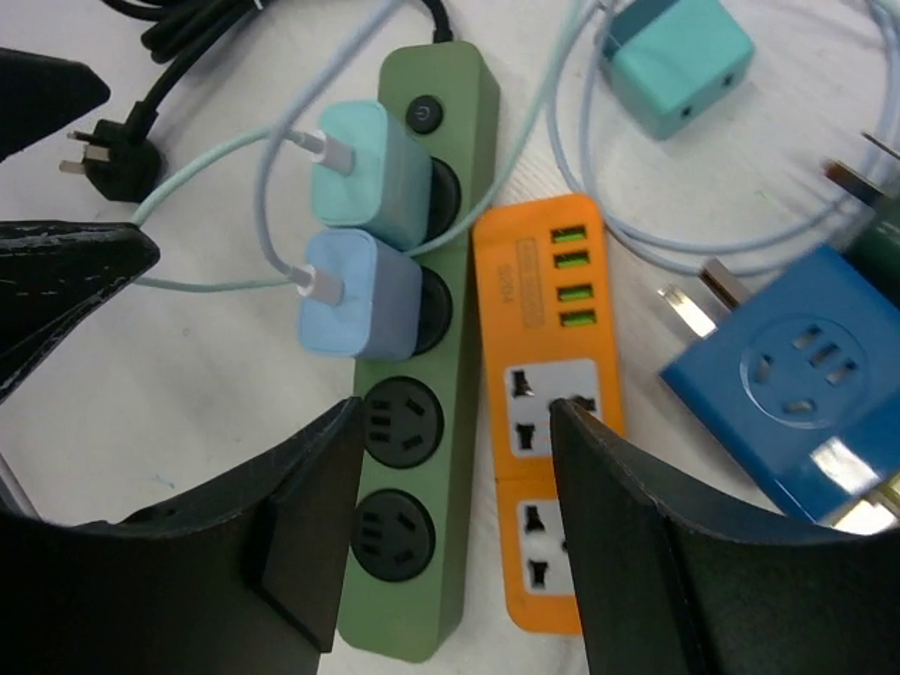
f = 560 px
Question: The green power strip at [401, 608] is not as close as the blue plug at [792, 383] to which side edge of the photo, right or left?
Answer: Right.

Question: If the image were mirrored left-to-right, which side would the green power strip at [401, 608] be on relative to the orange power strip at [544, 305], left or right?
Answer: Right.

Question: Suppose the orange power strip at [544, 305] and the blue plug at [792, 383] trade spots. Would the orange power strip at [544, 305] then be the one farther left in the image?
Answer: No.

